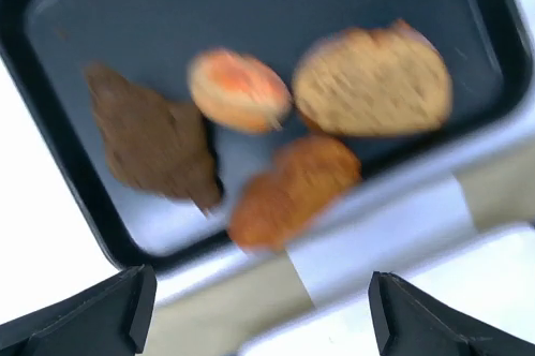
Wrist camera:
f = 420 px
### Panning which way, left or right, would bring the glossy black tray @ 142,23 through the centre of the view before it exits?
left

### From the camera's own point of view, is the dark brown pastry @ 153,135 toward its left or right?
left

